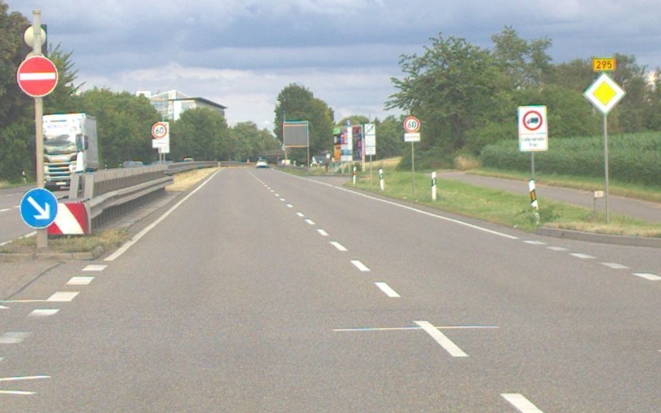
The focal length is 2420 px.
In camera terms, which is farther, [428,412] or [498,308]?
[498,308]

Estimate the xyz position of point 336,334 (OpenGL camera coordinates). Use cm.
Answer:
(5, -110, -2088)

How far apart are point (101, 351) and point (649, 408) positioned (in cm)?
556

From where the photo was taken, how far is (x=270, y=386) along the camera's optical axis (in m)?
16.2

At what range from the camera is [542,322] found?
884 inches

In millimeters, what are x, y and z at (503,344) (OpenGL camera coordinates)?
(1421, -1123, -19930)

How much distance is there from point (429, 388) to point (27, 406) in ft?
9.16

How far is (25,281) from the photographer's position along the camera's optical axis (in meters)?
29.3

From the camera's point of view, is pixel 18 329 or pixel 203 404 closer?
pixel 203 404

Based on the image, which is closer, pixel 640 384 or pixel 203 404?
pixel 203 404

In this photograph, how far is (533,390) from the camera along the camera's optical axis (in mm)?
15853

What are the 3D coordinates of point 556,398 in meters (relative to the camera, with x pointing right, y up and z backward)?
(1.43, -1.21, -15.37)

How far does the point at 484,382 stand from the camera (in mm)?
16383

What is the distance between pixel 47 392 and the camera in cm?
1565

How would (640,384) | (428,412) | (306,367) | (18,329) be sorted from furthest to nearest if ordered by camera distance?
1. (18,329)
2. (306,367)
3. (640,384)
4. (428,412)

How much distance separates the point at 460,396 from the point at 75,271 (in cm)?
1599

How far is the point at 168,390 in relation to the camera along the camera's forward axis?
1585 centimetres

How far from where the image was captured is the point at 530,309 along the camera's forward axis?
24429mm

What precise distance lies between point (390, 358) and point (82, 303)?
7446mm

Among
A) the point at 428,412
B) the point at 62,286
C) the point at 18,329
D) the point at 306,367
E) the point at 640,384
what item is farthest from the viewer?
the point at 62,286

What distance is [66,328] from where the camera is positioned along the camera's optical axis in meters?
21.3

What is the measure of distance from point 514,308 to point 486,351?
534 centimetres

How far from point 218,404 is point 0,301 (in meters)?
10.9
